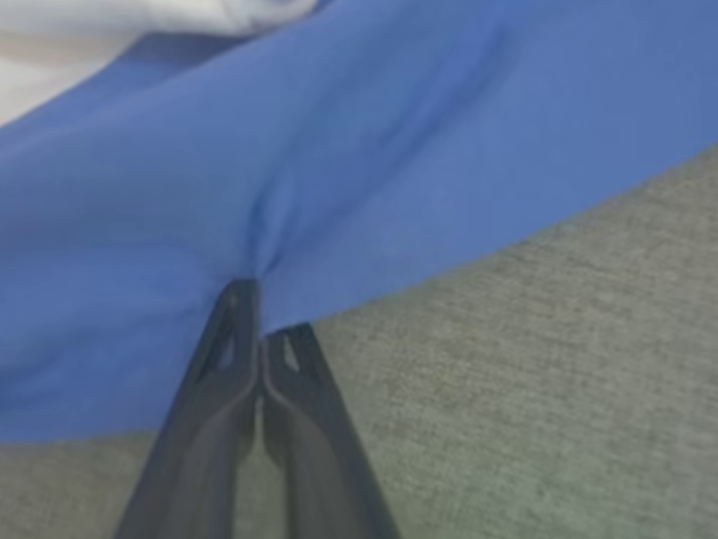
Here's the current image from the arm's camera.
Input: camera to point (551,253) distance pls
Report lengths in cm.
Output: approx. 11.0 cm
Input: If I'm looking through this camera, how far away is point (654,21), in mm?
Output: approx. 111 mm
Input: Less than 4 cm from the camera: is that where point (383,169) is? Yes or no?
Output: no
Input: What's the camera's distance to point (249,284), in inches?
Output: approx. 3.9 in
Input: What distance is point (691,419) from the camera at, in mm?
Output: approx. 108 mm
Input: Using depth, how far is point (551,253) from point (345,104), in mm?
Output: approx. 45 mm
